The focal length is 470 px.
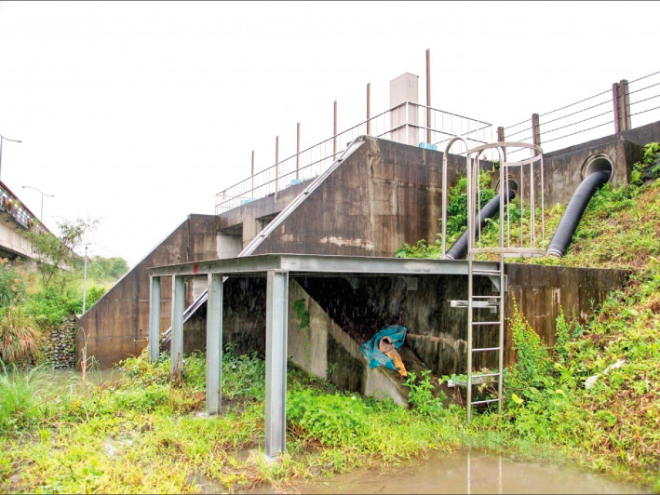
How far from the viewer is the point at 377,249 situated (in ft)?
38.4

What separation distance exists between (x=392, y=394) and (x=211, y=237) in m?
12.9

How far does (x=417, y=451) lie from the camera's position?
543cm

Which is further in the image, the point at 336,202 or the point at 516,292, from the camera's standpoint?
the point at 336,202

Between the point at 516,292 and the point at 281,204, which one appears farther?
the point at 281,204

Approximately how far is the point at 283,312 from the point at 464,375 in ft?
9.68

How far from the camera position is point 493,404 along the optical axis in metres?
6.72

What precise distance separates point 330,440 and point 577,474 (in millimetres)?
2662

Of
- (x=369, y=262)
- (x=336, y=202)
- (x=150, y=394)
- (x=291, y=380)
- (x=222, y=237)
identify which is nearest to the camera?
(x=369, y=262)

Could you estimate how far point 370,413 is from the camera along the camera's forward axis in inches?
262

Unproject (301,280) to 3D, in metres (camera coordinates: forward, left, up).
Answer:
(9.94, 0.60, -0.69)

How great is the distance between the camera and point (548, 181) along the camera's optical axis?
40.1ft

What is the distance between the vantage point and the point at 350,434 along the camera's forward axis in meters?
5.67

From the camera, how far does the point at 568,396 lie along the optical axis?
6.27 metres

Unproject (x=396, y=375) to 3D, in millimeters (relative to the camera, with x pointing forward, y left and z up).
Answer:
(7465, -1047, -2022)

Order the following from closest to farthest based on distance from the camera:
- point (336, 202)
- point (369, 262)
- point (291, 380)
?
point (369, 262)
point (291, 380)
point (336, 202)

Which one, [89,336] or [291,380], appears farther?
[89,336]

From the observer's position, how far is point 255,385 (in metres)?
8.60

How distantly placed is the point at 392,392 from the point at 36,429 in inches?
188

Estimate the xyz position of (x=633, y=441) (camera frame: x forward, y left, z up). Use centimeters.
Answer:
(528, -344, -220)

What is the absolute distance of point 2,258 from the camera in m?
6.54

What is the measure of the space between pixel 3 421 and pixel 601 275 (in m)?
8.76

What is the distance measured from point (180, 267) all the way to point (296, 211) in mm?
3002
